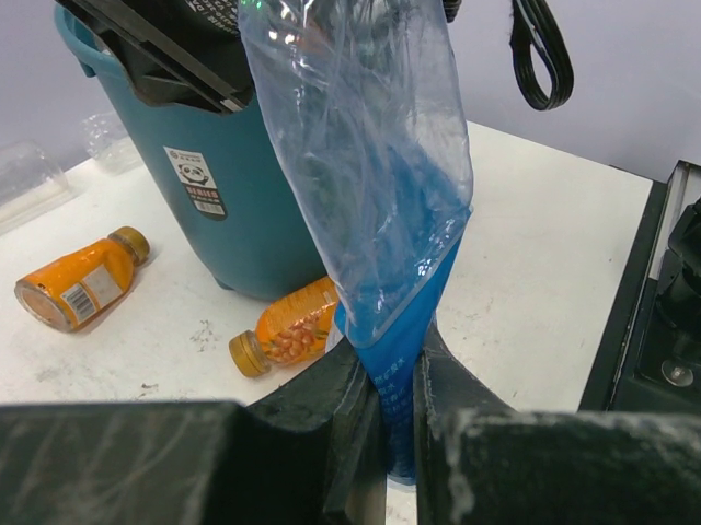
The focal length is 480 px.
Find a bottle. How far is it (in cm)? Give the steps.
Location: (69, 290)
Opposite edges: (74, 253), (103, 309)
Apparent size = sqrt((103 - 74)**2 + (309 - 253)**2) = 63 px
Real size ~ 6.0 cm
Distance from the camera = focal length * real size / apparent size = 480 * 6.0 / 63 = 45.7 cm
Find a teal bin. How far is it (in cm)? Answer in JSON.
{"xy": [205, 150], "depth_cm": 32.3}
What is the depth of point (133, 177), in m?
0.62
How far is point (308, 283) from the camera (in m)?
0.47
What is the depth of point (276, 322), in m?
0.42
